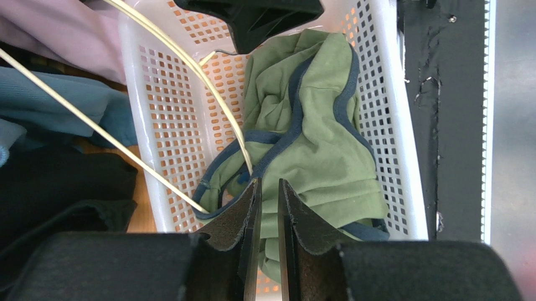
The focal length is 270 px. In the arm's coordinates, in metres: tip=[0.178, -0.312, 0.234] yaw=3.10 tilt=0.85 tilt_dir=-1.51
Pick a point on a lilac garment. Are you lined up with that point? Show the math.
Lilac garment: at (56, 28)
Where the gripper would land if lowered straight down: (286, 168)
Offset right in the image: about -0.204 m
Offset up in the image: about 0.128 m
Image right, in the arm's axes = (cos(yaw), sin(yaw)) = (cos(3.10), sin(3.10)) = (-0.999, 0.042)
Image up, in the arm's axes = (-sin(yaw), cos(yaw)) = (-0.042, -0.999)
Move = offset right * image right + offset up * image up = -0.204 * (-0.999, 0.042) + 0.128 * (-0.042, -0.999) = (0.198, -0.136) m
Goal = tip + move = (0.178, -0.312) + (0.198, -0.136) = (0.376, -0.448) m
Distance to move = sqrt(0.198^2 + (-0.136)^2) = 0.240 m
Lined up (within 0.02 m)? 0.240 >= 0.02, so no
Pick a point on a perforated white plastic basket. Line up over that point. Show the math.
Perforated white plastic basket: at (183, 126)
Where the gripper would land if lowered straight down: (286, 168)
Offset right in the image: about -0.138 m
Offset up in the image: about 0.048 m
Image right, in the arm's axes = (cos(yaw), sin(yaw)) = (cos(3.10), sin(3.10)) = (-0.999, 0.042)
Image up, in the arm's axes = (-sin(yaw), cos(yaw)) = (-0.042, -0.999)
Move = offset right * image right + offset up * image up = -0.138 * (-0.999, 0.042) + 0.048 * (-0.042, -0.999) = (0.136, -0.054) m
Goal = tip + move = (0.178, -0.312) + (0.136, -0.054) = (0.314, -0.366) m
Distance to move = sqrt(0.136^2 + (-0.054)^2) = 0.146 m
Lined up already (within 0.02 m)? 0.146 >= 0.02, so no
